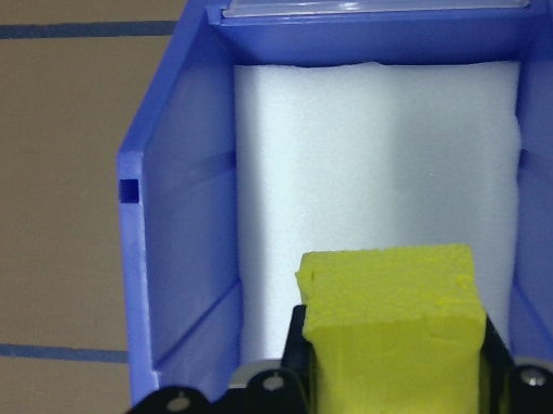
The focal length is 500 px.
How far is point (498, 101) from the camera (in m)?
0.295
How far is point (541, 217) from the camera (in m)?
0.255
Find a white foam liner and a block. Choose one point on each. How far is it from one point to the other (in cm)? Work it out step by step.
White foam liner: at (378, 198), depth ≈ 31.1 cm
Block: at (392, 325), depth ≈ 13.5 cm
Offset across the image ≈ 2.0 cm
Depth offset = 31.1 − 13.5 = 17.6 cm
Distance = √(offset across the image² + depth offset²) = √(2.0² + 17.6²) = 17.7 cm
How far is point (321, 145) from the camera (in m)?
0.310
